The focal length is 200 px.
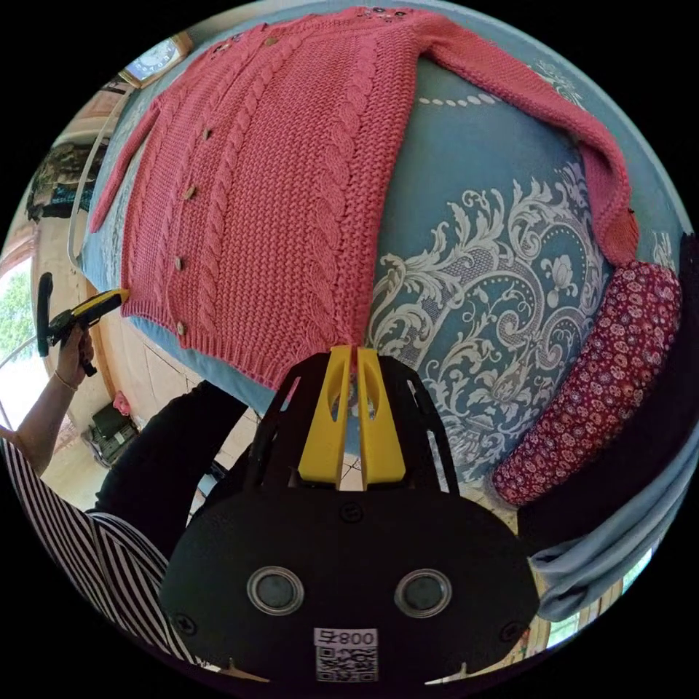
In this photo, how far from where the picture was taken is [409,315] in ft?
0.590

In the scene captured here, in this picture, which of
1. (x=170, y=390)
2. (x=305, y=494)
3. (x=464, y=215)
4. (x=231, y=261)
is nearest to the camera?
(x=305, y=494)

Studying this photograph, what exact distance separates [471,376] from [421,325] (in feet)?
0.248

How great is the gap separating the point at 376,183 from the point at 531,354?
220mm

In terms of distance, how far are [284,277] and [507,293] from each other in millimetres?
209

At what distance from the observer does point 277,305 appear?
18.6 centimetres

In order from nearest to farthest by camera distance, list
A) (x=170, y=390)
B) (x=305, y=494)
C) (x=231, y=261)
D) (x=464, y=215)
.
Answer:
(x=305, y=494) < (x=464, y=215) < (x=231, y=261) < (x=170, y=390)

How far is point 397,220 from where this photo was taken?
5.95 inches

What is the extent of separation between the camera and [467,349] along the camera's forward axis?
7.00 inches

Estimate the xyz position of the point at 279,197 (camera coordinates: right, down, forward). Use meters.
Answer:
(-0.067, -0.145, 0.147)

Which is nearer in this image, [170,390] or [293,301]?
[293,301]

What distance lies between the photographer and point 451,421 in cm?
20.9

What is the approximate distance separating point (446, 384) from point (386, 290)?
0.111m

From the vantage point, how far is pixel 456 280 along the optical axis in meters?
0.159

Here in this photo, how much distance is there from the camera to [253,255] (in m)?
0.172

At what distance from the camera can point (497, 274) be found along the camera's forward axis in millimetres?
147

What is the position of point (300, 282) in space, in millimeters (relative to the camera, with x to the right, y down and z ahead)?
(-47, -67, 175)

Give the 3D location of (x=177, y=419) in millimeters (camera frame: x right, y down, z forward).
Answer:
(-423, 155, 370)

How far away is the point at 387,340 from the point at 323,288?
3.00 inches

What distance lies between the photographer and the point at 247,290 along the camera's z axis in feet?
0.611

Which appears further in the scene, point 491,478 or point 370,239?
point 491,478

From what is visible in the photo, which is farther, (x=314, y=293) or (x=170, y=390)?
(x=170, y=390)

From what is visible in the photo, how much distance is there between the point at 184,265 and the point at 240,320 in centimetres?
11.9
